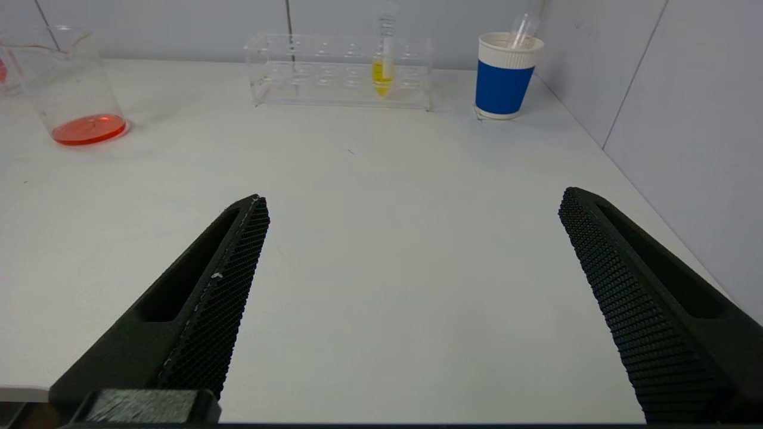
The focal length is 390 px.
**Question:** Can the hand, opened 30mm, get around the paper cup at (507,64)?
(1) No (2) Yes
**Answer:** (1)

